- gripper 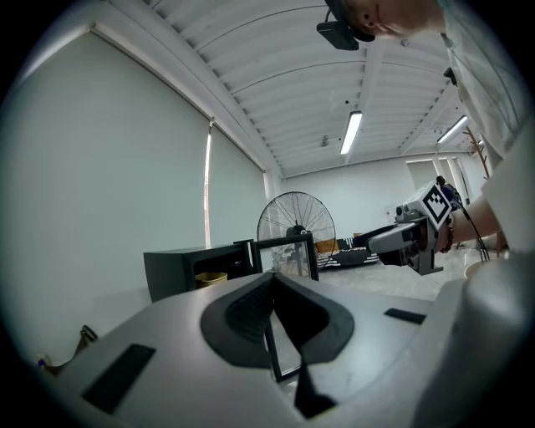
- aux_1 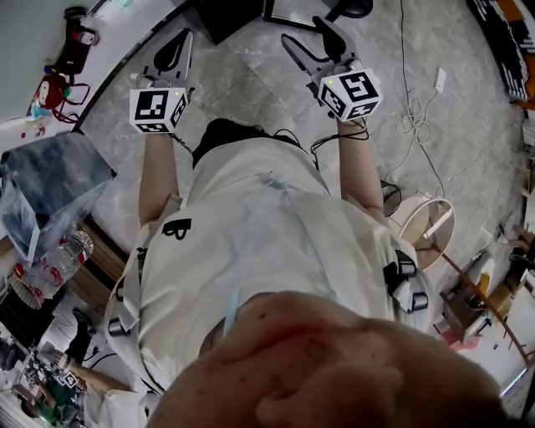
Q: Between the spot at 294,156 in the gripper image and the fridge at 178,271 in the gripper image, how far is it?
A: 11.1 ft.
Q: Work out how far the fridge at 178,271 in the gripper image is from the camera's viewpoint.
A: 1.0 ft.
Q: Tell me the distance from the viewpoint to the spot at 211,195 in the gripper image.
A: 4.2 ft.
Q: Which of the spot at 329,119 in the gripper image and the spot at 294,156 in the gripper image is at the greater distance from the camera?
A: The spot at 294,156 in the gripper image.
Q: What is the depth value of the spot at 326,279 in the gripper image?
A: 7.3 ft.
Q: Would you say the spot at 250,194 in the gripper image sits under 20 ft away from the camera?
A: Yes.
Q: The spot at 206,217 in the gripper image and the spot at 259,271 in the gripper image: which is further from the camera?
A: The spot at 206,217 in the gripper image.
